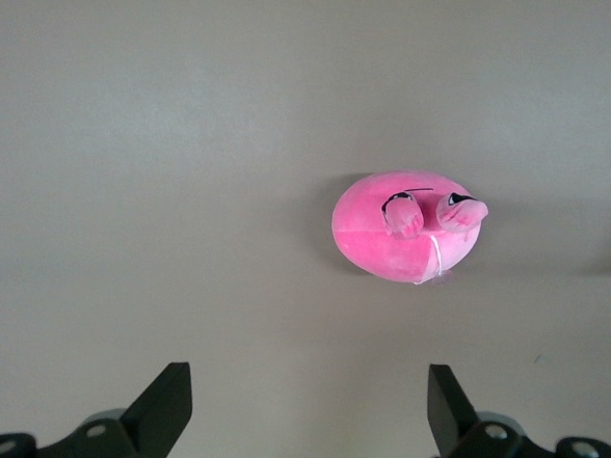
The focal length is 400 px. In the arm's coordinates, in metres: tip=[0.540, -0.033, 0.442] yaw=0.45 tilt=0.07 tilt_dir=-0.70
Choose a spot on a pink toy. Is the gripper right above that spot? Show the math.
Pink toy: at (404, 225)
Where the gripper would land: (319, 233)
Error right in the image ≈ 0.094 m
Error up in the image ≈ 0.030 m
Image right, in the arm's axes = (cos(yaw), sin(yaw)) = (cos(0.45), sin(0.45)) = (0.900, 0.435)
Image up, in the arm's axes = (-sin(yaw), cos(yaw)) = (-0.435, 0.900)
Move = error right × image right + error up × image up = 0.094 × (0.900, 0.435) + 0.030 × (-0.435, 0.900) = (0.072, 0.068) m
New position = tip + move = (0.540, -0.033) + (0.072, 0.068) = (0.612, 0.035) m
Distance to move = √(0.072² + 0.068²) = 0.099 m
Lined up (within 0.02 m)? 0.099 ≥ 0.02, so no
